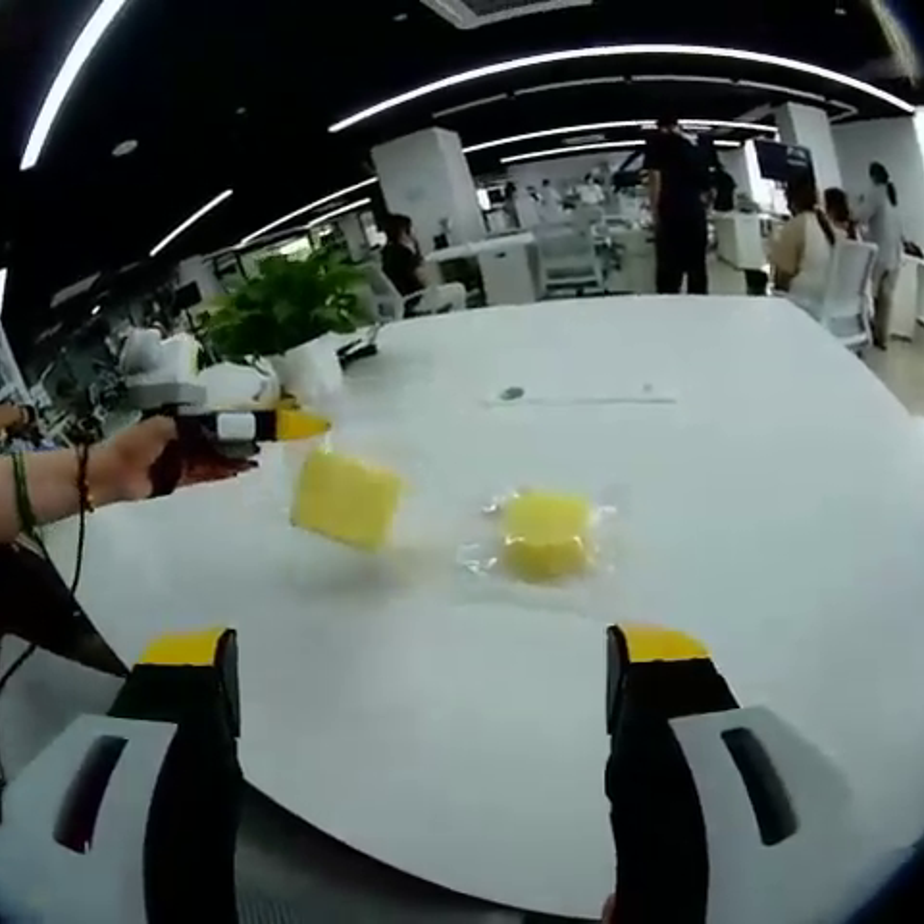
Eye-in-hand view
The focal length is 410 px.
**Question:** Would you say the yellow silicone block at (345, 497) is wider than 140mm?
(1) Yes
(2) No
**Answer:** (2) No

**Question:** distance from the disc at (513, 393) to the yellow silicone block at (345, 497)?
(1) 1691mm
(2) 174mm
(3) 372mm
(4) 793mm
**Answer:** (3) 372mm

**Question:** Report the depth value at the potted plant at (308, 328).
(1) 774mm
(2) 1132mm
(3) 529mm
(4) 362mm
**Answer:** (1) 774mm

